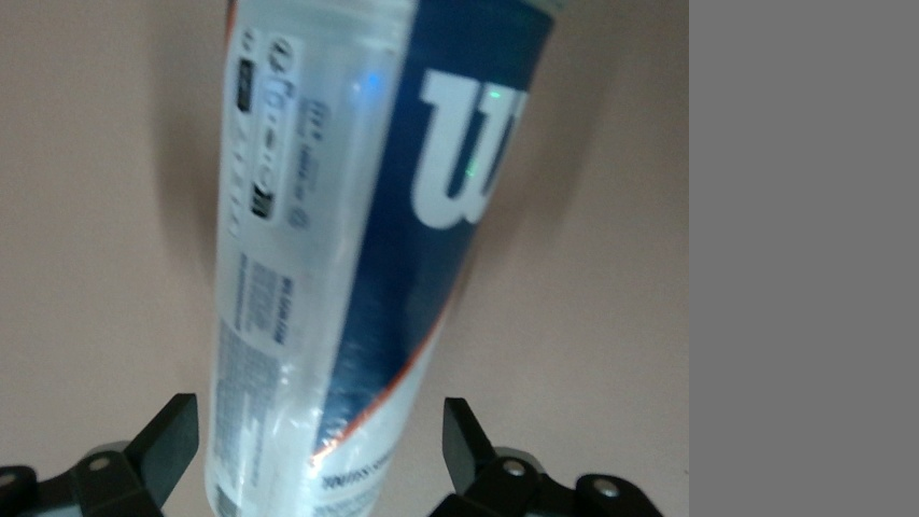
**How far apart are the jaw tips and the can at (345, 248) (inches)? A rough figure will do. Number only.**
4

